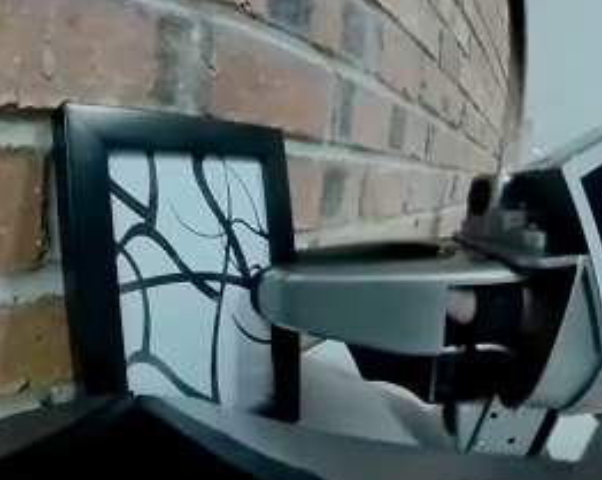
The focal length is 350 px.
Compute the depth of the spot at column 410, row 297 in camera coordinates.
about 5.5 inches
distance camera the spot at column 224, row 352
about 5.8 inches
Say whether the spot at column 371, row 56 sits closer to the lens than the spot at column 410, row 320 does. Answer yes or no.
no
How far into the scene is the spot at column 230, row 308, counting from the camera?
about 5.9 inches
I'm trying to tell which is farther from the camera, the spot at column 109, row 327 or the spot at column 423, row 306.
the spot at column 423, row 306
